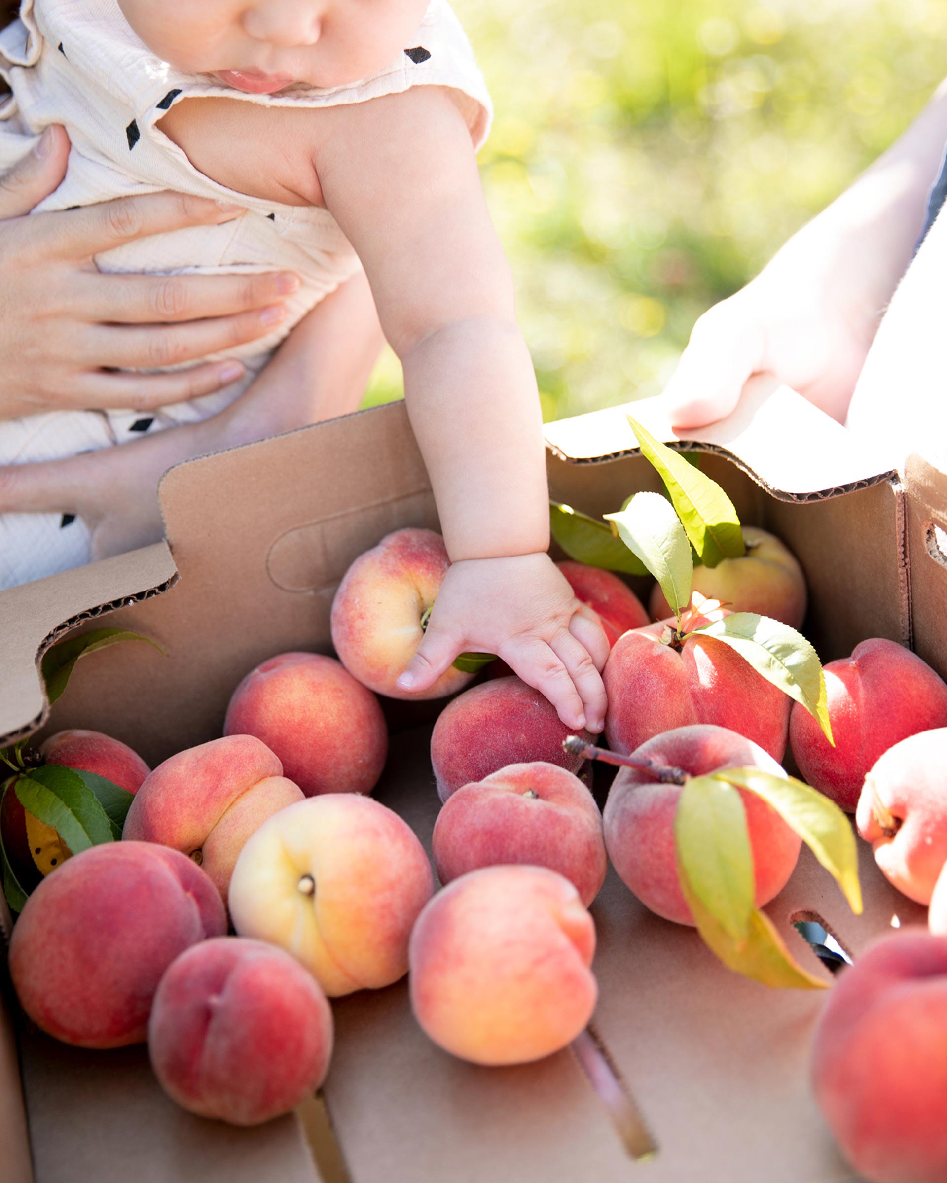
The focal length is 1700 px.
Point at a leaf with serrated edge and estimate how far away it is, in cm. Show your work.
Position in the image: (716, 853)
Opposite edges: (697, 776), (738, 944)
Size in pixels = sqrt((738 - 697)**2 + (944 - 776)**2) = 173 px
Physical size ~ 5.6 cm
Depth = focal length * physical size / size in pixels = 1700 * 5.6 / 173 = 55.0 cm
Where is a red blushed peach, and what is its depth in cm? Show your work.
Position in the image: (109, 939)
Opposite edges: (33, 1020), (182, 856)
Size in pixels = sqrt((182 - 33)**2 + (1020 - 856)**2) = 222 px
Physical size ~ 7.6 cm
Depth = focal length * physical size / size in pixels = 1700 * 7.6 / 222 = 58.2 cm
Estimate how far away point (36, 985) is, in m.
0.582
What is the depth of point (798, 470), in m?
0.675
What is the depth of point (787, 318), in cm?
78.0
